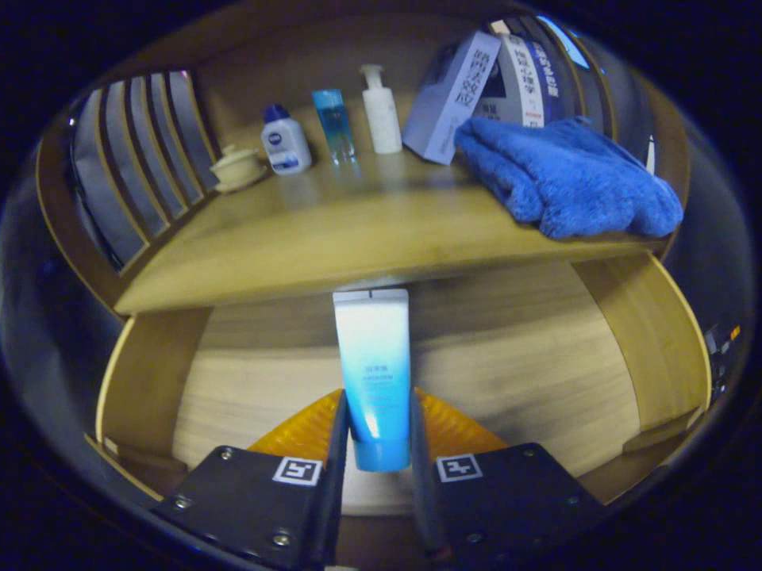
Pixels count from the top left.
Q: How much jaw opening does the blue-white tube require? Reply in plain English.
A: I'd estimate 38 millimetres.
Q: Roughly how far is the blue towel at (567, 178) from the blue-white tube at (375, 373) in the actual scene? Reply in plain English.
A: About 178 millimetres apart.
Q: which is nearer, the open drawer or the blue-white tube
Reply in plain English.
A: That's the blue-white tube.
